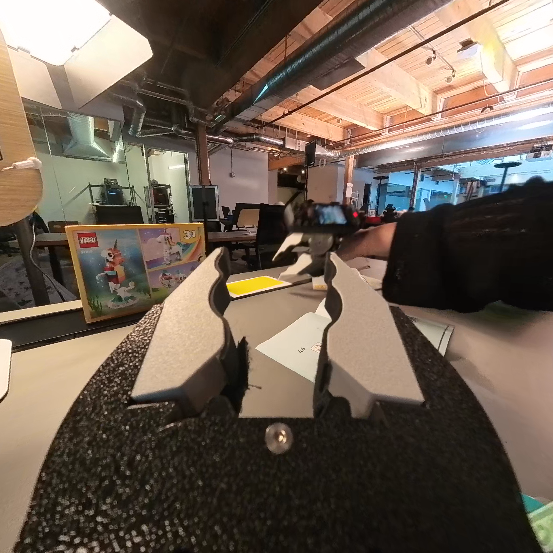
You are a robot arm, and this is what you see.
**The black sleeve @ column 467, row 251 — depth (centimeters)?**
26.1

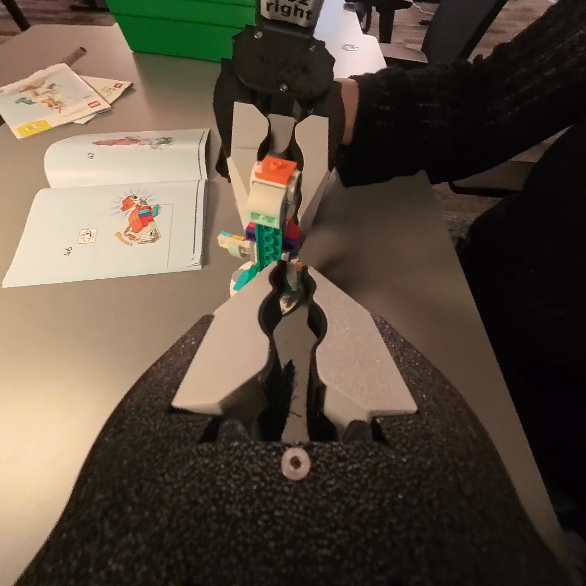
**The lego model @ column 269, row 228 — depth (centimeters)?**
13.3

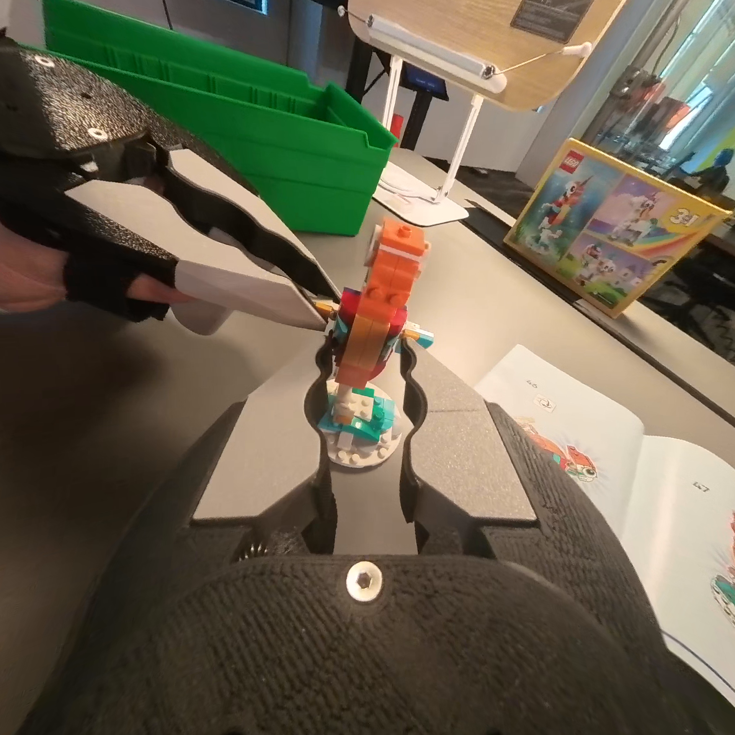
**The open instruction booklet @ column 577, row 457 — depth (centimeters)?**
22.2

